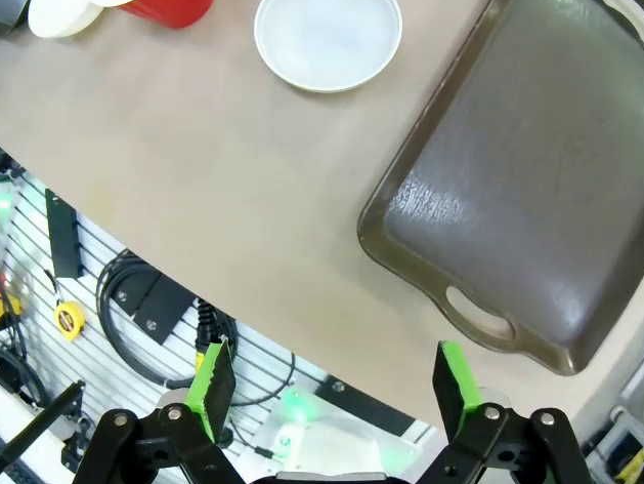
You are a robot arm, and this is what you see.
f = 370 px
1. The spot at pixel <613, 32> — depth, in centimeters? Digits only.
26.0
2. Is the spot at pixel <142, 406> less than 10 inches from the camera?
no
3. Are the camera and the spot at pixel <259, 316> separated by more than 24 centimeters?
yes
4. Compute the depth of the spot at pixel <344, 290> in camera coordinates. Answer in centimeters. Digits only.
33.7
